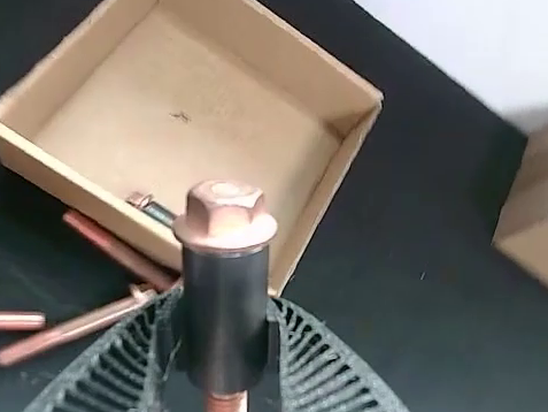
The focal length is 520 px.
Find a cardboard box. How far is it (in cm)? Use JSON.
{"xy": [182, 85], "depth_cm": 32.4}
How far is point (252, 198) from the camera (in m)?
0.11
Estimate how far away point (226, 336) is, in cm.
11.6
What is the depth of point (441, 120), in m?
0.40
